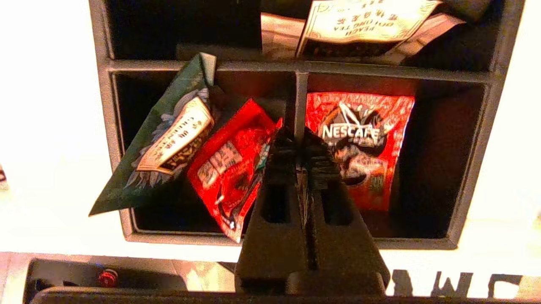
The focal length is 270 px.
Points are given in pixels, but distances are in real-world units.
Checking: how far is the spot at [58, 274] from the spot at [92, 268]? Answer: Straight line: 0.067 m.
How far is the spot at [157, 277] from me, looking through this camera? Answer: Its depth is about 0.467 m.
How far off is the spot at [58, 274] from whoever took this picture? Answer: About 0.477 m from the camera.
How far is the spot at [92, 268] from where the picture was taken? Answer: Roughly 0.470 m from the viewpoint.
